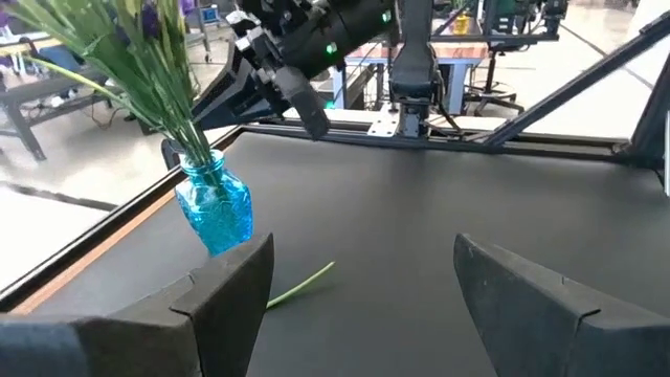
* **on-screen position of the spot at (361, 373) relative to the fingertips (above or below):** Below.
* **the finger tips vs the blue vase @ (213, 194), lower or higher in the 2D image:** Lower.
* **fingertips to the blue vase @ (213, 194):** 12.1 in.
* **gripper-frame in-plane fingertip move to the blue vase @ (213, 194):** 5.9 in to the left / 3.0 in down.
